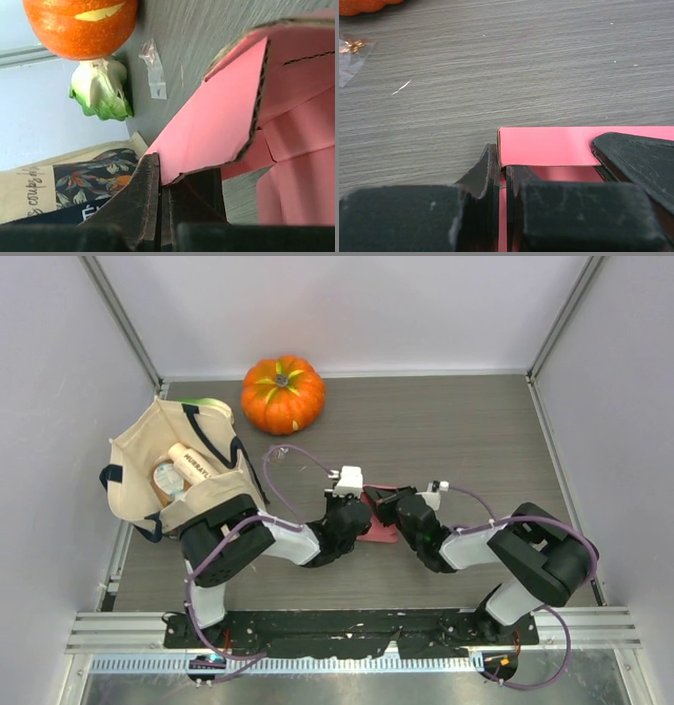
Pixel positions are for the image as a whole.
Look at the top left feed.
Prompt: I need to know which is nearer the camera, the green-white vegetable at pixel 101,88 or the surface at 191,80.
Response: The surface at 191,80.

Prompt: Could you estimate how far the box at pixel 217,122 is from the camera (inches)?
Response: 3.4 in.

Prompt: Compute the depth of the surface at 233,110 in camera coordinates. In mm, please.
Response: 80 mm.

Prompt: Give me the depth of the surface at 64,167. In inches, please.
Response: 18.9 in.

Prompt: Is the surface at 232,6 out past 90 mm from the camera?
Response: Yes.

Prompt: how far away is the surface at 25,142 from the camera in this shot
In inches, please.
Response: 30.6 in.

